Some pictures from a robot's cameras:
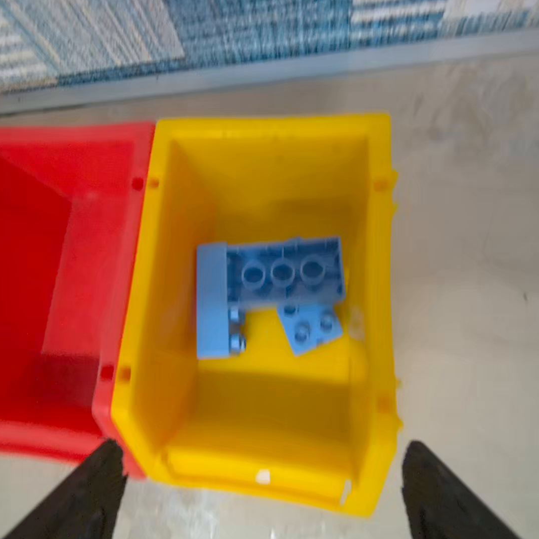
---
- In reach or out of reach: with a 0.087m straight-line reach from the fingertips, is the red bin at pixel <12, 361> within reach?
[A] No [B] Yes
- [A]
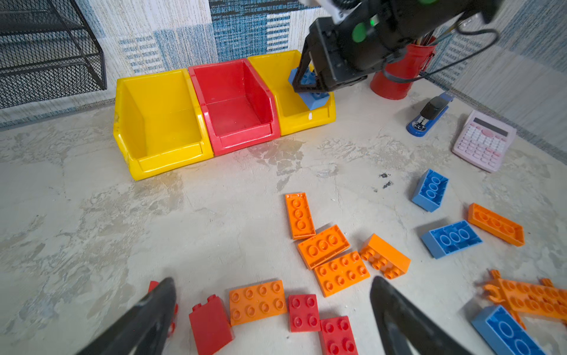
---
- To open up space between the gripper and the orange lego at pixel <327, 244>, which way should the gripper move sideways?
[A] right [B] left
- [B]
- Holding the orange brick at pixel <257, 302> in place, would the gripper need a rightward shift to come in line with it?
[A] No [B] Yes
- [A]
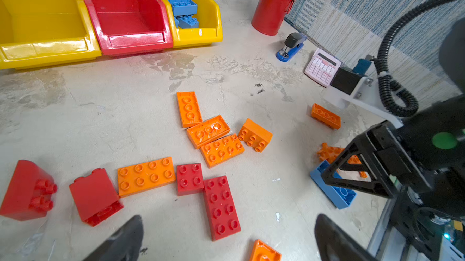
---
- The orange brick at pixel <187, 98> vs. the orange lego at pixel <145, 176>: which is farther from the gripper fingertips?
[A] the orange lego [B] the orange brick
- [B]
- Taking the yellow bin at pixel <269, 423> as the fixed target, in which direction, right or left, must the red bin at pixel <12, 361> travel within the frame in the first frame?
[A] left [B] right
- [B]
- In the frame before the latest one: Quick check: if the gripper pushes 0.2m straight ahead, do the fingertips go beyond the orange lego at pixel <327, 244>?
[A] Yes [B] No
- [A]
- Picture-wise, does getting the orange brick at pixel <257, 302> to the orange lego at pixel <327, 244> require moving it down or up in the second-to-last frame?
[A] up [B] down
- [A]
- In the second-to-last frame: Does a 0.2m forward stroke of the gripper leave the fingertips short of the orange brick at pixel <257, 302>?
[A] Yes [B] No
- [B]
